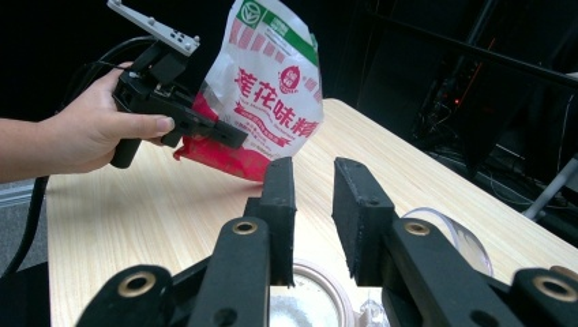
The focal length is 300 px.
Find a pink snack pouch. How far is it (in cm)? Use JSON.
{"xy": [259, 91], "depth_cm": 30.8}
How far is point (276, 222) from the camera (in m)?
0.076
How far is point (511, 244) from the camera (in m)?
0.409
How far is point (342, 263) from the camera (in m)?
0.336
